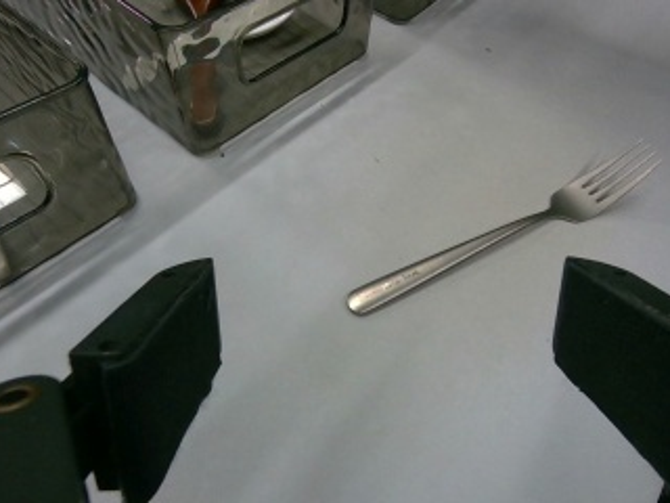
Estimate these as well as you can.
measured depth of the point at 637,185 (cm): 27
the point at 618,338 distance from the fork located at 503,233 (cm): 17
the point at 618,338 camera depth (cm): 8
